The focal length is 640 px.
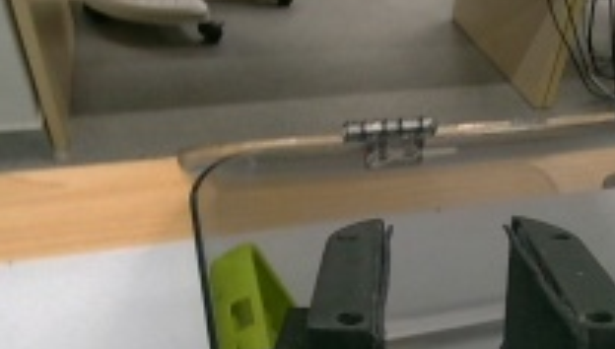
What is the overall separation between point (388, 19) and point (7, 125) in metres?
1.182

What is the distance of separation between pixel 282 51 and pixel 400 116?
1.481ft

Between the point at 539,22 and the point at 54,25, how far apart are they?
1.149 metres

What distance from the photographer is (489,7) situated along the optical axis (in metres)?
1.841

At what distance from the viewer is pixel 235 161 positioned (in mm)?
192

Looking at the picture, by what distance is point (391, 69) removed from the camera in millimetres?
1825

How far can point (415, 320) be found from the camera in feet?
0.873

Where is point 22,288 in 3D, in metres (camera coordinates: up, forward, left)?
(-0.049, 0.281, 0.119)

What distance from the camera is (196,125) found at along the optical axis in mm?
1571

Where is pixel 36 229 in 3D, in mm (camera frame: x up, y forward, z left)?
(-29, 340, 135)

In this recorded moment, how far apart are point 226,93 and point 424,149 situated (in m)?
1.516

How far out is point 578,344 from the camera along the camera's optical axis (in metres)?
0.070

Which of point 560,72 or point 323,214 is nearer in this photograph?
point 323,214

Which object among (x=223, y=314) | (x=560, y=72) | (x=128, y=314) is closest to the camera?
(x=223, y=314)

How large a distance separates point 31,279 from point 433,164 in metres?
0.182

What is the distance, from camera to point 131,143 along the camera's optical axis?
1.507 metres

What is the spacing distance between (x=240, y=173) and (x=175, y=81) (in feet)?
5.237

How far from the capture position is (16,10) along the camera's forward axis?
127.9cm

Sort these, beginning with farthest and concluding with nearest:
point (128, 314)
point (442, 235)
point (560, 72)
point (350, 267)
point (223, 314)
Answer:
1. point (560, 72)
2. point (128, 314)
3. point (442, 235)
4. point (223, 314)
5. point (350, 267)

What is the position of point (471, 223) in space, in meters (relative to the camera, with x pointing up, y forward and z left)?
(-0.018, 0.234, -0.062)

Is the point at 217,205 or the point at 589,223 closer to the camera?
the point at 217,205

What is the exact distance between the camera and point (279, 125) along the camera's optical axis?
5.179 ft
